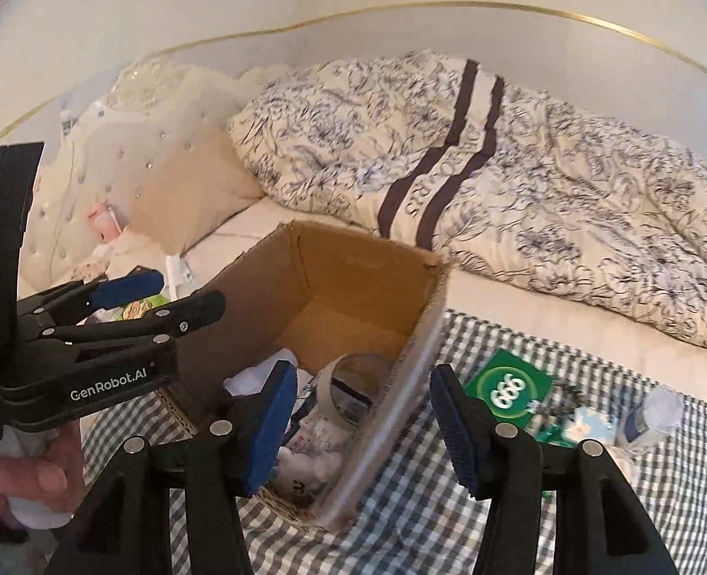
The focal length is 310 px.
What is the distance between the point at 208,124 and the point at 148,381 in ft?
4.183

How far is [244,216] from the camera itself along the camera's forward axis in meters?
0.774

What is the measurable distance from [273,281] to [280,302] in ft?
0.130

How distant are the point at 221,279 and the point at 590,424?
0.466 m

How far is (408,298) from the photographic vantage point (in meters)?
0.373

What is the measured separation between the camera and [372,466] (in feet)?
0.765

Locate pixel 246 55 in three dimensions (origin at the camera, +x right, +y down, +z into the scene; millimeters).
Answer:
(-528, -1117, 1123)

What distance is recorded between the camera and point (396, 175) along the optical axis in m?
0.621

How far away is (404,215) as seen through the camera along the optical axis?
0.569m

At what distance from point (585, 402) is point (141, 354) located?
0.428m

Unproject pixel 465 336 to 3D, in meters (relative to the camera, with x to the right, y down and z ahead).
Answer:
(0.157, 0.069, 0.414)

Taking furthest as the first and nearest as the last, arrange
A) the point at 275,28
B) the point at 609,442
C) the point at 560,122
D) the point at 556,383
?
the point at 275,28
the point at 560,122
the point at 556,383
the point at 609,442

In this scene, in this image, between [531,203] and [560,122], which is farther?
[560,122]

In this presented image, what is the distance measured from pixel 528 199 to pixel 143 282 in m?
0.651

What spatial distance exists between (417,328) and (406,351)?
1.01 inches

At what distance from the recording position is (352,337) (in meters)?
0.431

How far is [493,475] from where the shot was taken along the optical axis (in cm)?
6.8

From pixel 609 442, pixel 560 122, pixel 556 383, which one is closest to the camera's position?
pixel 609 442

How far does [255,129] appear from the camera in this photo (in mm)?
735

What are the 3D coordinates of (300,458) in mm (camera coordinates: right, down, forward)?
(-49, 152, 245)

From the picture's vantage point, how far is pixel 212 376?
350 millimetres

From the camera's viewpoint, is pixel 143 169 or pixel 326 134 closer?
pixel 326 134

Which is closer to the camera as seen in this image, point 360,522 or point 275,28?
point 360,522
